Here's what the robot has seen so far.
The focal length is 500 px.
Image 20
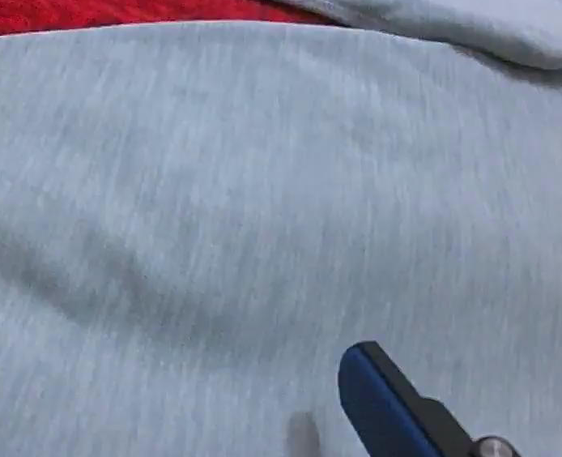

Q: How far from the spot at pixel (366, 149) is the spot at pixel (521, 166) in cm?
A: About 7.5cm
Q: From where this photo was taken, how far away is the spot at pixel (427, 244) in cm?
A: About 15.5cm
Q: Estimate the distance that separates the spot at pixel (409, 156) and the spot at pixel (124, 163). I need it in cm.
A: About 9.9cm
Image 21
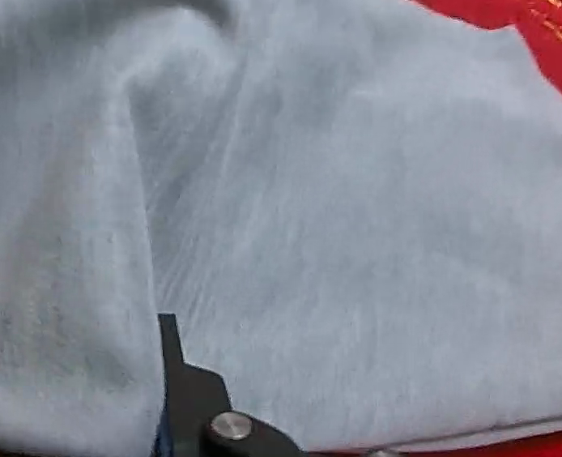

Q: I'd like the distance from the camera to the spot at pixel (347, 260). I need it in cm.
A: About 15.8cm
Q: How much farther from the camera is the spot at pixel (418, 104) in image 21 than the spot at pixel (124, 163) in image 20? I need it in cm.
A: 6.0cm
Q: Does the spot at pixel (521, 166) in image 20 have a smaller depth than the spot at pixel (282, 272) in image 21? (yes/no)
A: No
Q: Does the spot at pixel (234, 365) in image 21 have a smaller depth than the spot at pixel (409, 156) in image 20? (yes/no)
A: Yes
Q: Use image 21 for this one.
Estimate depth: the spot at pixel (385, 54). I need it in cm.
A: About 19.7cm
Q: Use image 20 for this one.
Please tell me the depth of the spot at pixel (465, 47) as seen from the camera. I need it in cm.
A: About 21.6cm
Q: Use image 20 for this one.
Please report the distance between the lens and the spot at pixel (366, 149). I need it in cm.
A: About 16.8cm
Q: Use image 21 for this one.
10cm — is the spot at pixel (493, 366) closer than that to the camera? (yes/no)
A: No
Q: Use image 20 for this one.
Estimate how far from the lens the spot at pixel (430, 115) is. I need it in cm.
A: About 18.8cm
